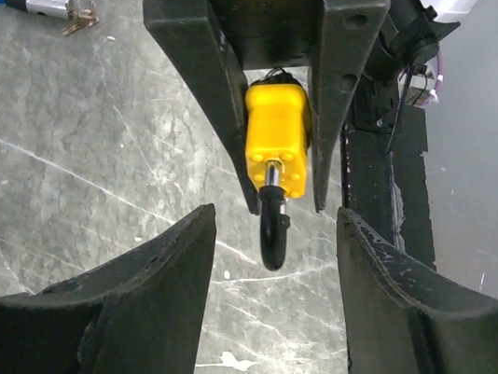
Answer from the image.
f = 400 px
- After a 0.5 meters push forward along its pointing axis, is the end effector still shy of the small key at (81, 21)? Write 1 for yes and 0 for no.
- 0
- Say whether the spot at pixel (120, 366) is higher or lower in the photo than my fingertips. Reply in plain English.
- In the photo, the spot at pixel (120, 366) appears lower than the fingertips.
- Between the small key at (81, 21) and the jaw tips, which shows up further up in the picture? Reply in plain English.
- In the picture, the small key at (81, 21) appears further up.
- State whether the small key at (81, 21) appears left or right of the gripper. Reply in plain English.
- Going by the photo, left.
